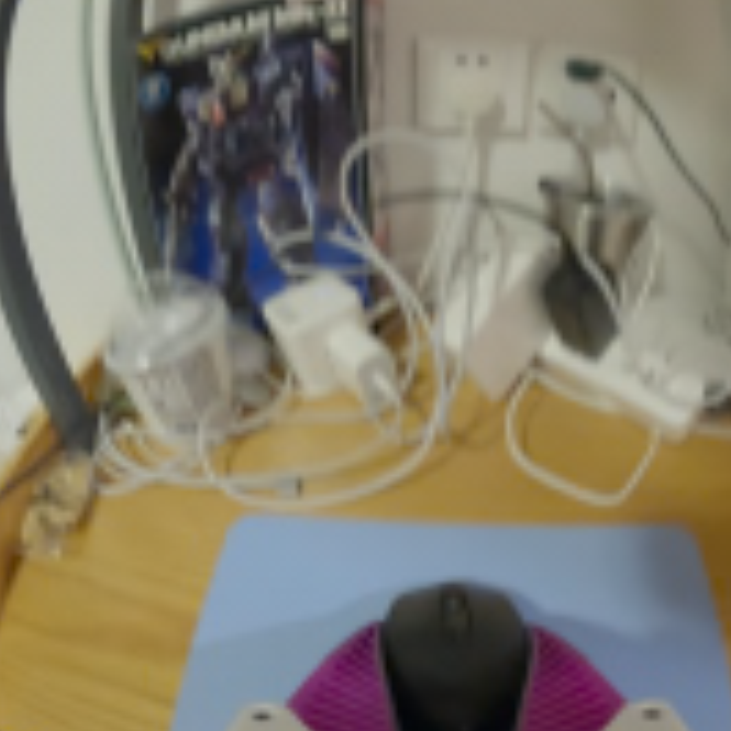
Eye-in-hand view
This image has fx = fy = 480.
Query: Let me know the depth of the point at x=392, y=288. I need it in cm. Answer in a sentence.
Result: Measured from the camera, the point at x=392, y=288 is 40.9 cm away.
Query: Give the 3D distance separating the point at x=392, y=288 and the point at x=327, y=398. I need it in cm. Answer in a sentence.
Result: The Euclidean distance from the point at x=392, y=288 to the point at x=327, y=398 measures 11.7 cm.
Query: How do the point at x=211, y=156 and the point at x=634, y=695 compare, which is closer to the camera? Answer in a sentence.
Result: Of the point at x=211, y=156 and the point at x=634, y=695, the shallower in depth is the point at x=634, y=695.
Query: Hey, which is nearer the camera, the point at x=360, y=711 or the point at x=327, y=398? Answer in a sentence.
Result: Between the point at x=360, y=711 and the point at x=327, y=398, the one that comes first in depth is the point at x=360, y=711.
Query: As seen in the photo, which lies farther from the camera: the point at x=211, y=546 or the point at x=447, y=261? Answer in a sentence.
Result: Of the point at x=211, y=546 and the point at x=447, y=261, the one farther from the camera is the point at x=447, y=261.
